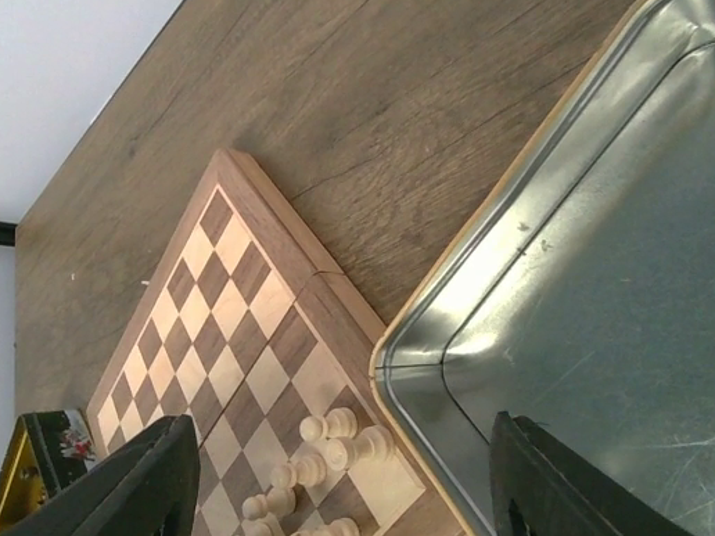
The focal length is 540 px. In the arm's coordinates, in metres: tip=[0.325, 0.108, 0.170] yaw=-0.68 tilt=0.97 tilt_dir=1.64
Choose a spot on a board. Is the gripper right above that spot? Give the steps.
Board: pixel (248, 337)
Spot straight below the gripper: (632, 406)
Offset right in the picture ≈ -0.206 m
Offset up in the picture ≈ 0.033 m
Picture right, in the arm's axes = (cos(yaw), sin(yaw)) = (cos(-0.68), sin(-0.68)) = (0.778, -0.629)
Picture up, in the arm's axes = (-sin(yaw), cos(yaw)) = (0.629, 0.778)
Move = offset right × picture right + offset up × picture up = -0.206 × (0.778, -0.629) + 0.033 × (0.629, 0.778) = (-0.140, 0.155) m
New position = tip + move = (0.325, 0.108) + (-0.140, 0.155) = (0.185, 0.263) m
Length of the move = √((-0.140)² + 0.155²) = 0.209 m
Lined up (within 0.02 m)? 0.209 ≥ 0.02, so no
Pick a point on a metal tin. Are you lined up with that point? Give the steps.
Metal tin: pixel (603, 305)
Spot straight below the gripper: (632, 406)
Offset right in the picture ≈ -0.007 m
Offset up in the picture ≈ 0.038 m
Picture right, in the arm's axes = (cos(yaw), sin(yaw)) = (cos(-0.68), sin(-0.68)) = (0.778, -0.629)
Picture up, in the arm's axes = (-sin(yaw), cos(yaw)) = (0.629, 0.778)
Move = offset right × picture right + offset up × picture up = -0.007 × (0.778, -0.629) + 0.038 × (0.629, 0.778) = (0.018, 0.034) m
New position = tip + move = (0.325, 0.108) + (0.018, 0.034) = (0.343, 0.142) m
Length of the move = √(0.018² + 0.034²) = 0.038 m
Lined up (within 0.02 m)? 0.038 ≥ 0.02, so no
